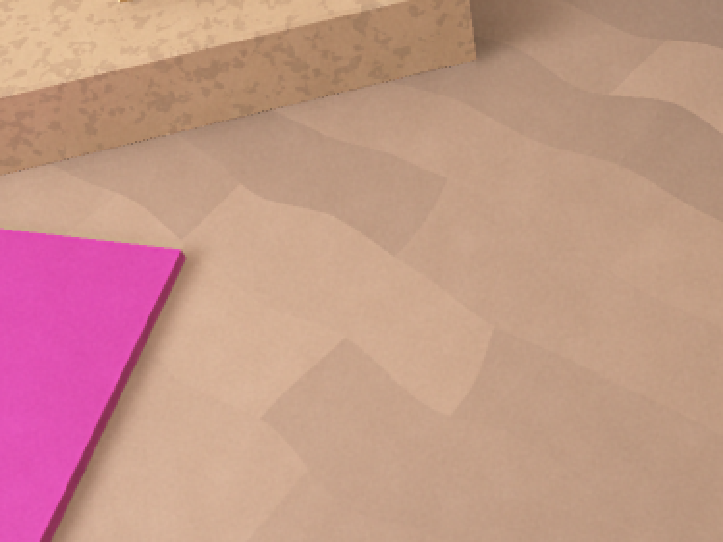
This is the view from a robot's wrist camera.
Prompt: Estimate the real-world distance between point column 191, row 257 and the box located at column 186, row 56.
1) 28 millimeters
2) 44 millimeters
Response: 2

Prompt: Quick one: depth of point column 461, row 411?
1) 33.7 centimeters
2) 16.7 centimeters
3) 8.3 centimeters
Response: 2

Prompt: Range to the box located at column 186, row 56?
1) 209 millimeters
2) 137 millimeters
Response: 1

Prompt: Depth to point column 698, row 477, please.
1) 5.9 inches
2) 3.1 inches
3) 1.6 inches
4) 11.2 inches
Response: 1

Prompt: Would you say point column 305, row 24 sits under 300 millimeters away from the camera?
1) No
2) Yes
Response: 2

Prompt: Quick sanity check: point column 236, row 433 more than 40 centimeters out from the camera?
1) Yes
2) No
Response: 2

